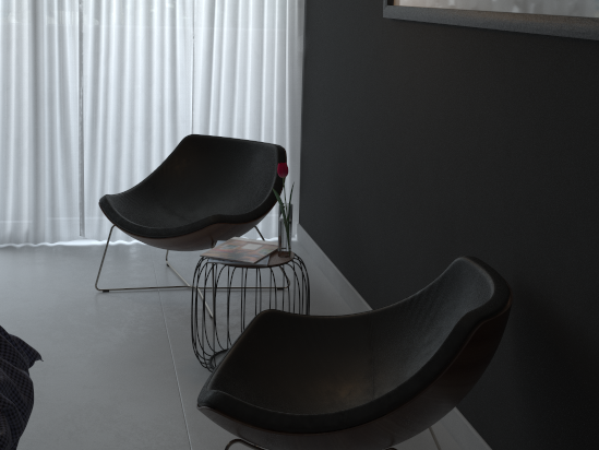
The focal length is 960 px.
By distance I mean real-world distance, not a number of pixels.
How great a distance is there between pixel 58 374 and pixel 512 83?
1996 mm

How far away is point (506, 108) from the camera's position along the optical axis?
2.75 m

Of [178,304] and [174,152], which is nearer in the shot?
[178,304]

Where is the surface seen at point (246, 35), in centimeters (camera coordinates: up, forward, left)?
(105, 529, 30)

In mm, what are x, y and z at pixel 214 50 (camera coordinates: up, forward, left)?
(972, 5321, 476)

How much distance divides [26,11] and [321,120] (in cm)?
169

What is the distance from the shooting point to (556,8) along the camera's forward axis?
2.41 metres

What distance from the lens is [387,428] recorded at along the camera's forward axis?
229 centimetres

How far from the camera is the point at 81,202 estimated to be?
5340 mm

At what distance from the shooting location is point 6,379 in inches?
89.4

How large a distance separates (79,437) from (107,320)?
110cm

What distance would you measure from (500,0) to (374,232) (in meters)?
1.53

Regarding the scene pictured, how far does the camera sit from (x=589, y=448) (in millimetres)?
2362

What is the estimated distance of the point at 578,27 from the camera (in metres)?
2.24

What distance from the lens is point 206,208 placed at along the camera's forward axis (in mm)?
4770

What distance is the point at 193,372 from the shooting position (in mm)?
3684

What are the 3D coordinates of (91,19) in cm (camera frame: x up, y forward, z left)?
(112, 515, 113)

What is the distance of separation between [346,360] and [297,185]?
2.75m

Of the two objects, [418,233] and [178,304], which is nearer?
[418,233]

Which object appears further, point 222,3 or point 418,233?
point 222,3

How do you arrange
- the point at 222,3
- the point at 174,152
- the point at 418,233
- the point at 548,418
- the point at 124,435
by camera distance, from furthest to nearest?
1. the point at 222,3
2. the point at 174,152
3. the point at 418,233
4. the point at 124,435
5. the point at 548,418

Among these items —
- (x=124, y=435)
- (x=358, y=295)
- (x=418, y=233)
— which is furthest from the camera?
(x=358, y=295)

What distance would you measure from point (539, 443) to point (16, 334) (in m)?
2.27
